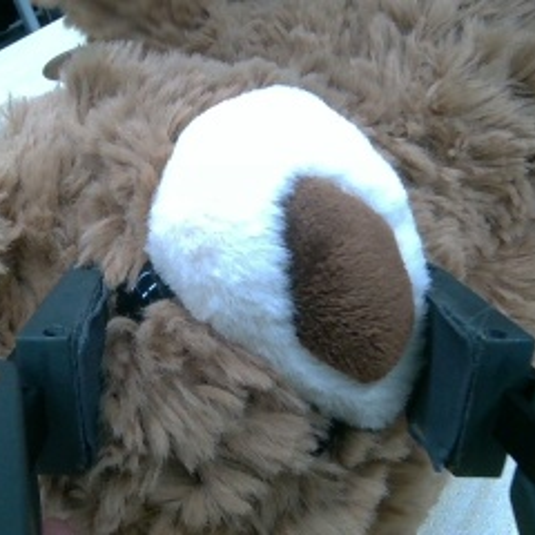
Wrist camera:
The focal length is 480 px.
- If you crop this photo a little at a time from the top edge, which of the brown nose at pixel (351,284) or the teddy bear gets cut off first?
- The teddy bear.
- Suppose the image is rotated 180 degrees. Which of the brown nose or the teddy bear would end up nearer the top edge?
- The brown nose.
